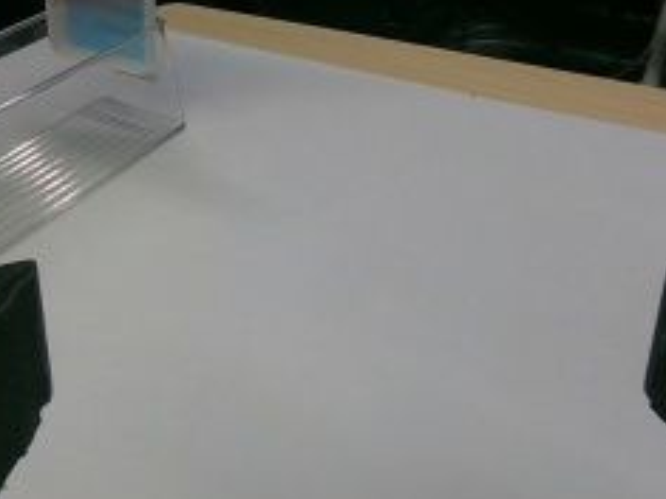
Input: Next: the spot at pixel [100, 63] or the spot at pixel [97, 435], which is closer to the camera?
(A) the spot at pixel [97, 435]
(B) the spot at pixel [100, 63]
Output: A
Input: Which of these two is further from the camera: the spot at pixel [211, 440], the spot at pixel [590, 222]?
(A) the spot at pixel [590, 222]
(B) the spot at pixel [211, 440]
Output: A
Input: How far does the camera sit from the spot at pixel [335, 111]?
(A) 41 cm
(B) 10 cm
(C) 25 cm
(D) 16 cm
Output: A
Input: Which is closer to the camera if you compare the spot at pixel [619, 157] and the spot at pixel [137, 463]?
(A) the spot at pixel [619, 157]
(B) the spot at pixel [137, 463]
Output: B
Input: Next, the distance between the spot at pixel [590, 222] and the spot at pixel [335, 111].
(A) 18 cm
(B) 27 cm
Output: A
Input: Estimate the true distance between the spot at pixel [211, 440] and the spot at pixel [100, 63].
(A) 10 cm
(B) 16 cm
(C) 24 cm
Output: C
